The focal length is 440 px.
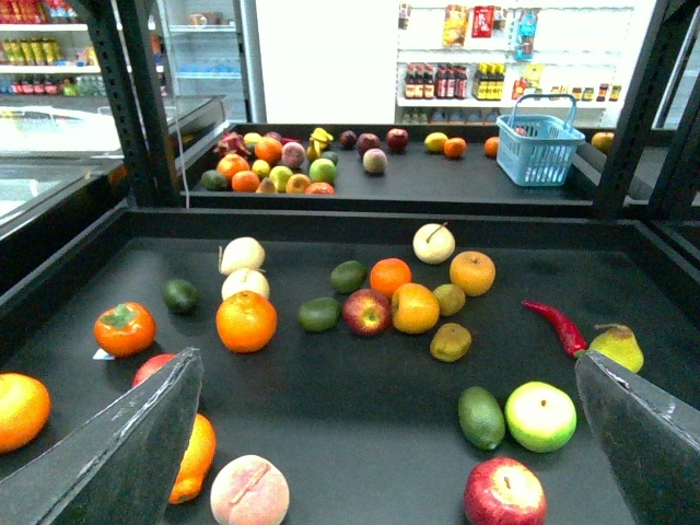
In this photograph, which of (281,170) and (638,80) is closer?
(638,80)

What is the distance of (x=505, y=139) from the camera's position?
1.43m

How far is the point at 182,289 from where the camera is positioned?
786 millimetres

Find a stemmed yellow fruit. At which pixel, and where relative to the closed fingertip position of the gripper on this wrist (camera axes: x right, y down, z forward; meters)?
(473,272), offset (0.221, -0.013, 0.712)

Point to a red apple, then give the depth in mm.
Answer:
[366,312], 725 mm

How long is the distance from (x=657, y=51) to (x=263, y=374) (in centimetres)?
90.9

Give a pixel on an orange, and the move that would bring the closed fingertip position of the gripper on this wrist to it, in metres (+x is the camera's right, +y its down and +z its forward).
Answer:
[391,277], offset (0.066, -0.005, 0.690)

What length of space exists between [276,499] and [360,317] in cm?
33.4

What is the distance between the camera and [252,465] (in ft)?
1.53

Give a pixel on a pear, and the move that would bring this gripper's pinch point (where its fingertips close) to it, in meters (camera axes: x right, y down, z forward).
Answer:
(615, 346), offset (0.386, 0.095, 0.542)

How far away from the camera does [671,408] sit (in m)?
0.08

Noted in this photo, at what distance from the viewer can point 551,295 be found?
85.0cm

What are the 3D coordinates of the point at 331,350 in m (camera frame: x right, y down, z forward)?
(-0.030, 0.137, 0.719)

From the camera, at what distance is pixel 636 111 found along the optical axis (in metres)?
0.86

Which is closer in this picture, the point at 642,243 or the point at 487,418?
the point at 487,418

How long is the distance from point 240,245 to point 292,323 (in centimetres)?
22.3

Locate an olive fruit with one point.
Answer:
(448, 299)

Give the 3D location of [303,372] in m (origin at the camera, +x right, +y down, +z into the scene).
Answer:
(-0.073, 0.163, 0.677)

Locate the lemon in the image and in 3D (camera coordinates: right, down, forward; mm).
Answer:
[435,142], at (319, -466, 1623)

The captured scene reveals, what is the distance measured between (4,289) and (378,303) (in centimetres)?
69.6

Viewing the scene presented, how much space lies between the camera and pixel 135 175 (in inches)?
42.68

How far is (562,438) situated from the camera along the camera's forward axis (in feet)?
1.69

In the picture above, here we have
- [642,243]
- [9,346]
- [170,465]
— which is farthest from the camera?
[642,243]
